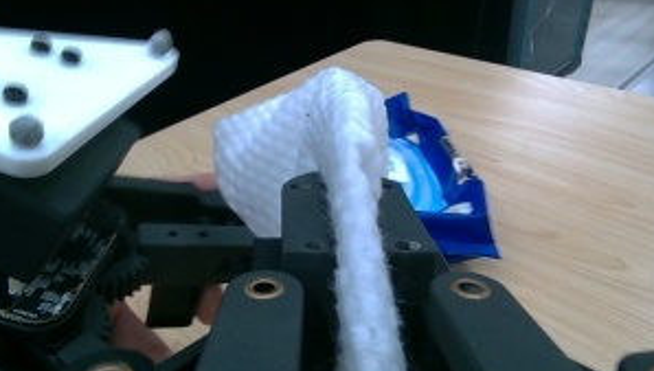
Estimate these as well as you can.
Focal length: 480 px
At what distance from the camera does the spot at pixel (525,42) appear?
Looks like 1.594 meters.

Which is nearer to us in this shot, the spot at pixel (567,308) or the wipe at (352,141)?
The wipe at (352,141) is in front.

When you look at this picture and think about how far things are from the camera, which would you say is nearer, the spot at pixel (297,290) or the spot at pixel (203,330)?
The spot at pixel (297,290), it seems.

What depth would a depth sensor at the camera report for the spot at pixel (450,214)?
It's roughly 0.279 meters from the lens.

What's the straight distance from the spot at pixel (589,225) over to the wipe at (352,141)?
I'd say 0.290 meters.

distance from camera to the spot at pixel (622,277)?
Its depth is about 0.291 meters.

